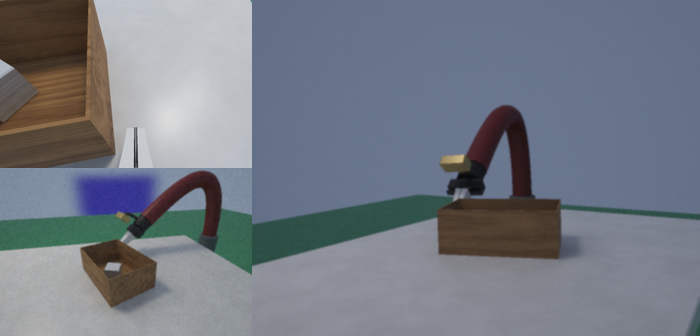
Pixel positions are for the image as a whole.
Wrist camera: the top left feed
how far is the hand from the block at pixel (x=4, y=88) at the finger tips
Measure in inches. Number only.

5.3

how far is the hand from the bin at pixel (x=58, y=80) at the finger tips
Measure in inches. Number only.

5.0

